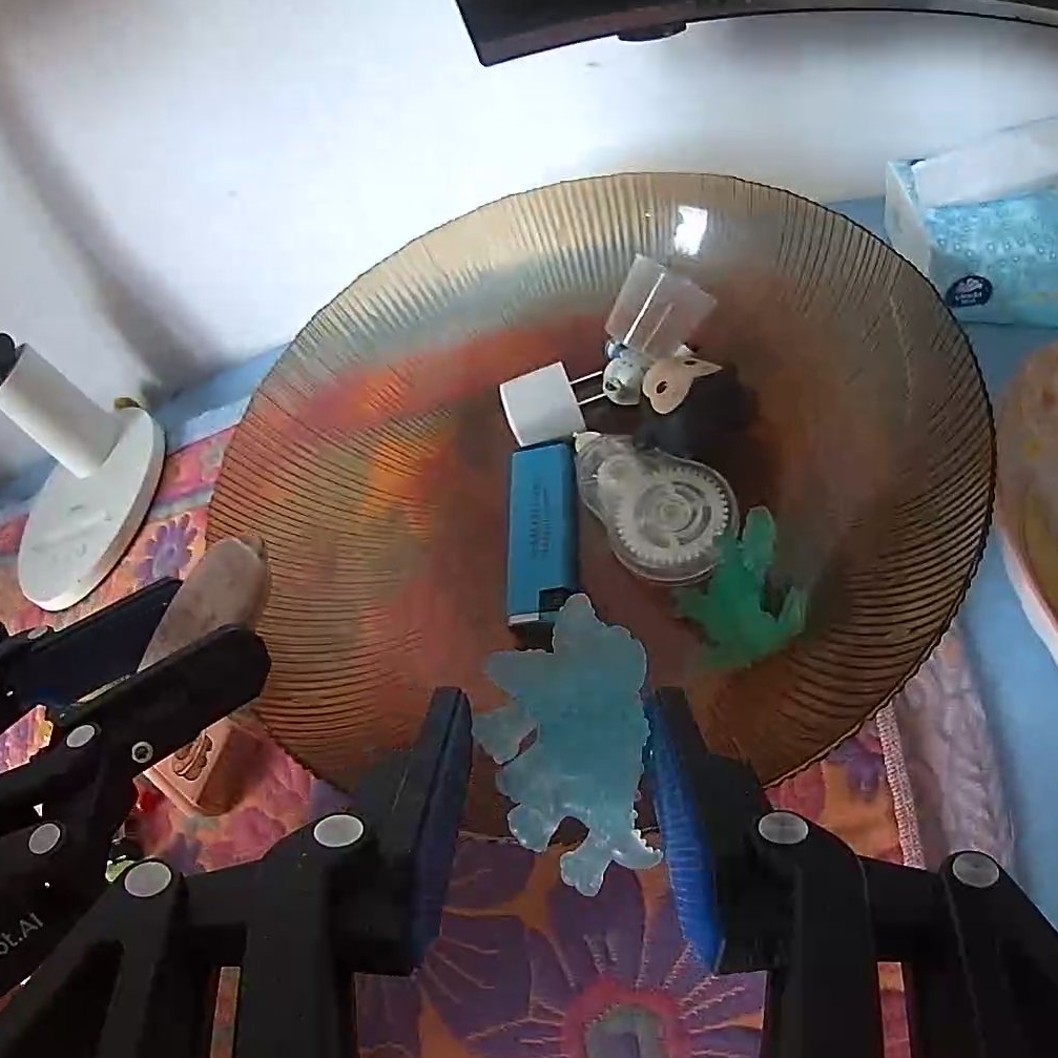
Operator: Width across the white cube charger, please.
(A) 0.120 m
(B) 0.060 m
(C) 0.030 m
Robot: C
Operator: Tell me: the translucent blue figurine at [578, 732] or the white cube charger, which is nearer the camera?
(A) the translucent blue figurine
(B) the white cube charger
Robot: A
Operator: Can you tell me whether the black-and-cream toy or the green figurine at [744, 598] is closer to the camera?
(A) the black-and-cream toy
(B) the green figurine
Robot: B
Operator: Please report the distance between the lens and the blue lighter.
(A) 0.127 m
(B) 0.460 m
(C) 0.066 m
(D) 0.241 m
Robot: D
